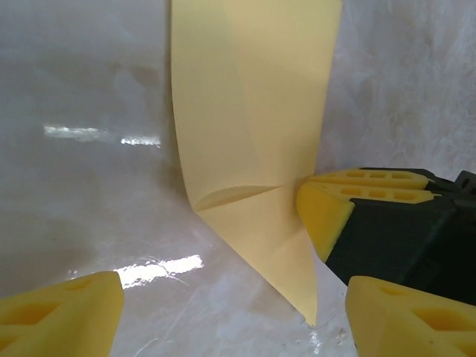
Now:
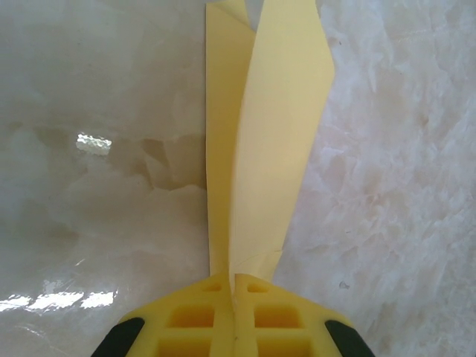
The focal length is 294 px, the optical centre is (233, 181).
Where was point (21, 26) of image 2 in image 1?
out of view
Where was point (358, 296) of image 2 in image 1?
hidden
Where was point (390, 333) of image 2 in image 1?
hidden
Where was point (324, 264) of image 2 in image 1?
hidden
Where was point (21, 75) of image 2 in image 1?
[115, 15]
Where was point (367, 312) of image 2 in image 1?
hidden
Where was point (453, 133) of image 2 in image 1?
[452, 51]
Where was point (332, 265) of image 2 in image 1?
hidden
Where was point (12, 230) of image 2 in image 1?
[126, 171]
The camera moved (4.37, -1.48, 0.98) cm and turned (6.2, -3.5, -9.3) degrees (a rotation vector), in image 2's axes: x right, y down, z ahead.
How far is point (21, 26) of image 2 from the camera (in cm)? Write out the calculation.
Same point in image 1: out of view, so can't triangulate
Depth ≈ 9.1 cm
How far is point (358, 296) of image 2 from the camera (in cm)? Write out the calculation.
Same point in image 1: hidden, so can't triangulate
Depth ≈ 23.6 cm
